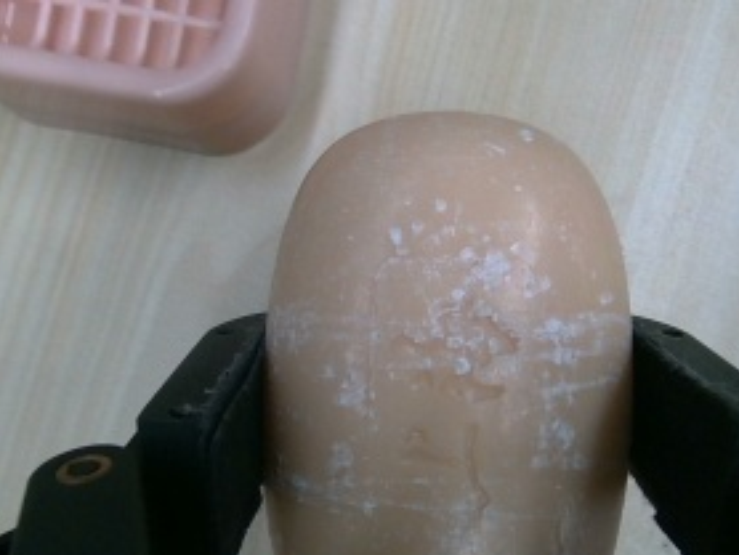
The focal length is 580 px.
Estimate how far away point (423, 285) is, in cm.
7.4
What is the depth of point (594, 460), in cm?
7.9
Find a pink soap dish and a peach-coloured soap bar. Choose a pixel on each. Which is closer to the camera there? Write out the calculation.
Pink soap dish: at (166, 73), depth ~ 12.7 cm
Peach-coloured soap bar: at (447, 341), depth ~ 7.3 cm
Comparison: 7.3 < 12.7
Closer: peach-coloured soap bar
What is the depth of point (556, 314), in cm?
7.5
